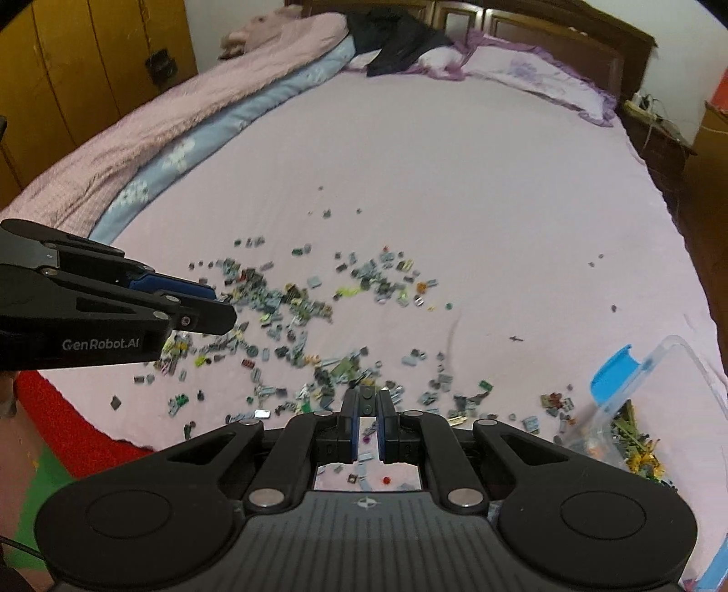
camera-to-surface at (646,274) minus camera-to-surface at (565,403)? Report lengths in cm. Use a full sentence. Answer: The distance from the camera to the surface at (646,274) exceeds that to the surface at (565,403) by 13.9 cm.
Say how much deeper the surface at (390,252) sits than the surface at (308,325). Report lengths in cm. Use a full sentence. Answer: Along the depth axis, the surface at (390,252) lies beyond the surface at (308,325) by 7.2 cm.
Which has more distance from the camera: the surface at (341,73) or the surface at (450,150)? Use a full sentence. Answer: Of the two, the surface at (450,150) and the surface at (341,73), the farther is the surface at (341,73).
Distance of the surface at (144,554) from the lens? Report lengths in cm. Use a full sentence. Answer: Looking through the camera, the surface at (144,554) is about 3.4 cm away.
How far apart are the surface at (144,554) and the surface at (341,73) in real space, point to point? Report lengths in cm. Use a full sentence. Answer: distance from the surface at (144,554) to the surface at (341,73) is roughly 161.4 cm
